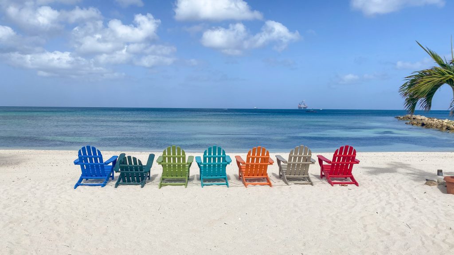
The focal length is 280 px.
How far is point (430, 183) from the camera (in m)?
7.05
